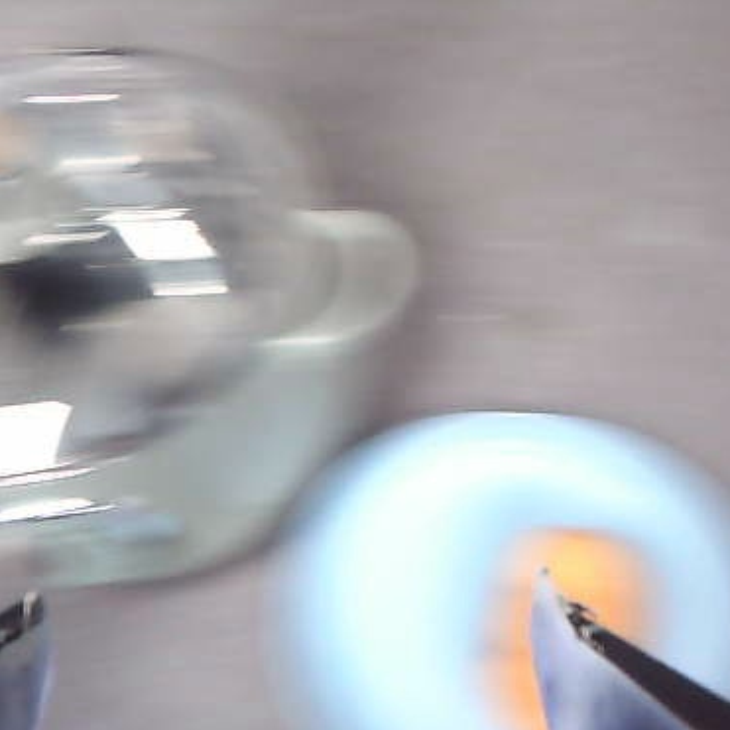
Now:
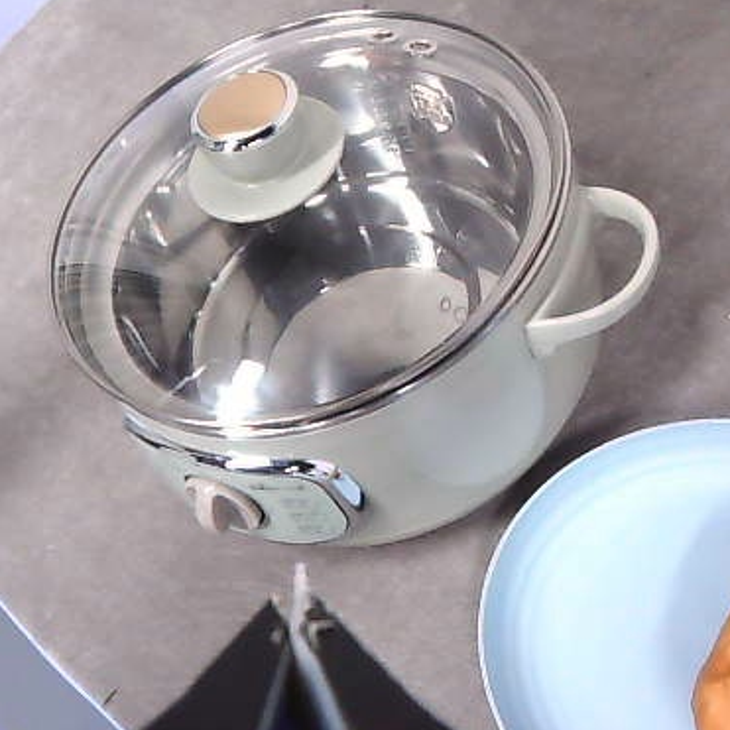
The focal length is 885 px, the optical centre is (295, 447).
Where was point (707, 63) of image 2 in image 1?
[438, 86]
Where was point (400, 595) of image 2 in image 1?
[220, 620]
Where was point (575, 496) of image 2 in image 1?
[372, 499]
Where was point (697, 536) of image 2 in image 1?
[483, 520]
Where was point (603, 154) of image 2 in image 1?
[356, 175]
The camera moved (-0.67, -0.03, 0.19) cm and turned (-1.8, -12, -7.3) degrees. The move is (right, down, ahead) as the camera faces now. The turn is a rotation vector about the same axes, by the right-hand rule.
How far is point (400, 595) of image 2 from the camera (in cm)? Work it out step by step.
Same point in image 1: (220, 620)
Lens distortion: small
Corrected for the turn = (220, 620) rotated by (1.8, 12, 7.3) degrees = (386, 592)
Shift in x = 386 - 400 = -14 px
Pixels from centre = 386 - 295 = 91 px
Depth = (focal length * move right - pixels from centre * move ahead) / shift = (885 * (-0.67) - 91 * 0.19) / (-14) = (-592.95 - 17.29) / (-14) = -610.24 / (-14) = 43.6 cm
